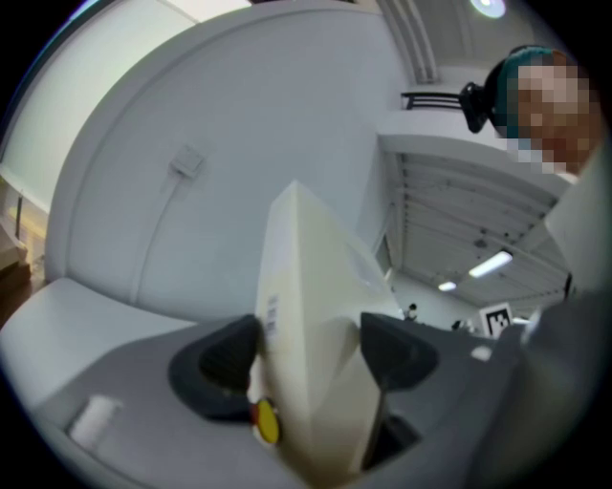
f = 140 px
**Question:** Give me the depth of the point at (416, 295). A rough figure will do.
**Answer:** 423 cm.

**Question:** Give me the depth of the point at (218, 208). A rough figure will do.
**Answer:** 44 cm.

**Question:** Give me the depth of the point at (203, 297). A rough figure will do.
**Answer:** 48 cm.

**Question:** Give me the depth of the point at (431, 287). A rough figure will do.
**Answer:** 409 cm.

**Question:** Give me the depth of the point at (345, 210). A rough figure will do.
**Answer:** 102 cm.

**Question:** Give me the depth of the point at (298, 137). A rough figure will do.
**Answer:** 55 cm.

